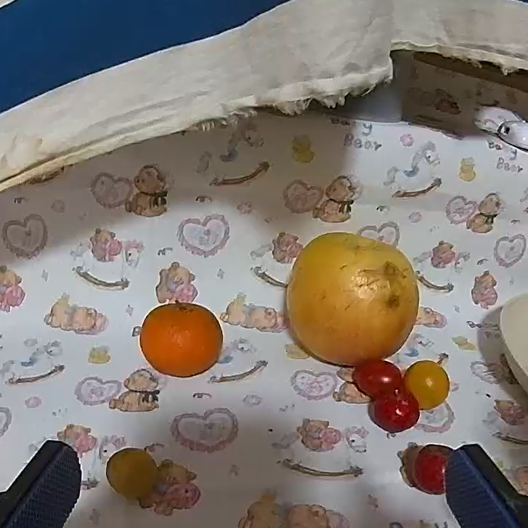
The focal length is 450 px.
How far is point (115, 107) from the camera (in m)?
0.205
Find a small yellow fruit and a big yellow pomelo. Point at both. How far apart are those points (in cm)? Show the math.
Small yellow fruit: pixel (130, 470), depth ≈ 18.8 cm
Big yellow pomelo: pixel (352, 296), depth ≈ 25.3 cm
Gap in the image plane ≈ 13.9 cm
Depth gap = 25.3 − 18.8 = 6.5 cm
Total distance = √(gap in the image plane² + depth gap²) = √(13.9² + 6.5²) = 15.3 cm
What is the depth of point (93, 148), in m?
0.213
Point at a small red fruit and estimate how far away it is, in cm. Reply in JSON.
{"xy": [392, 411], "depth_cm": 23.4}
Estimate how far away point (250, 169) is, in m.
0.288
